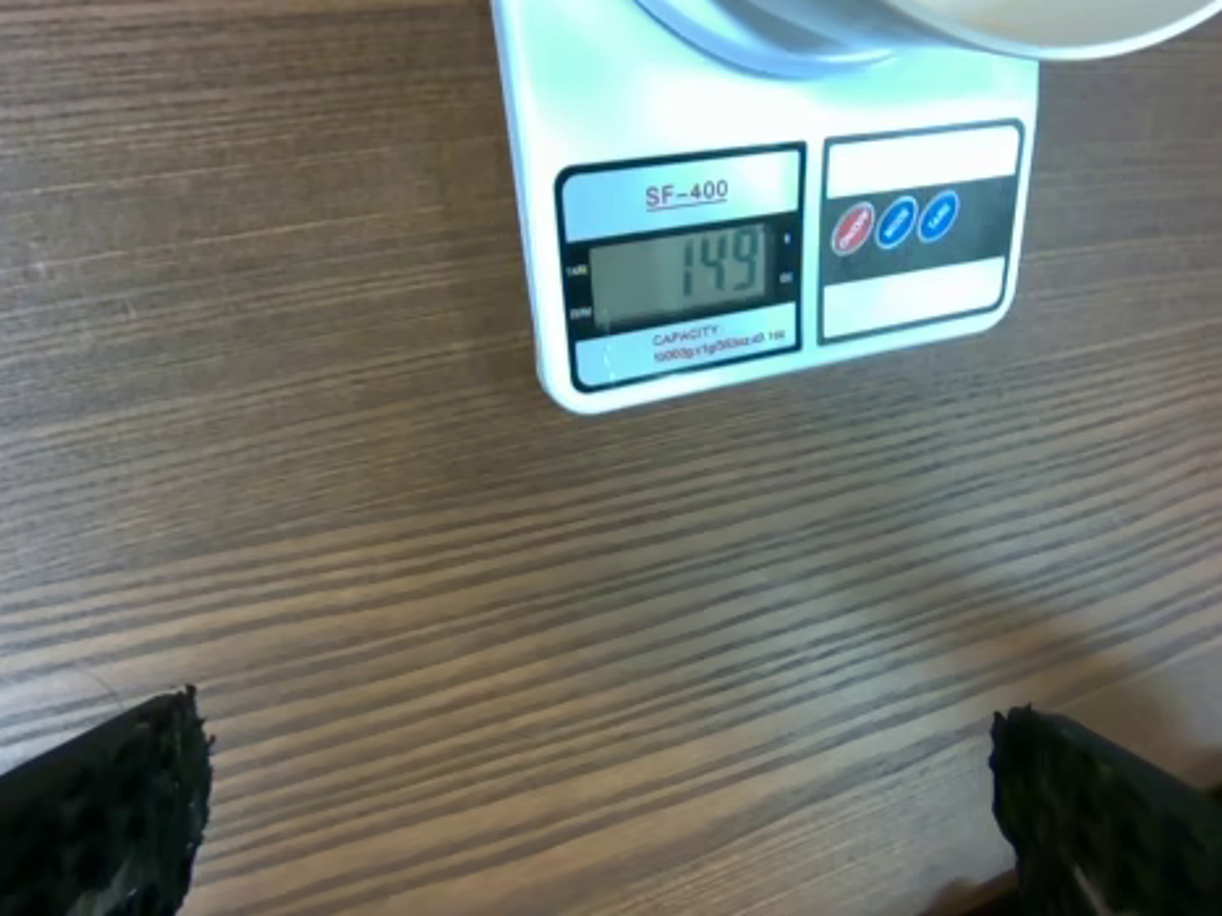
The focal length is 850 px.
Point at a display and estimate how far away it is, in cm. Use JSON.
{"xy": [686, 273], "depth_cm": 21.4}
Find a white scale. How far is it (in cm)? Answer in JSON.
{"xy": [773, 174], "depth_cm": 21.3}
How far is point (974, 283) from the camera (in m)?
0.252
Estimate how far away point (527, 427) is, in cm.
22.8
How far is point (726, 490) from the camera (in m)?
0.256
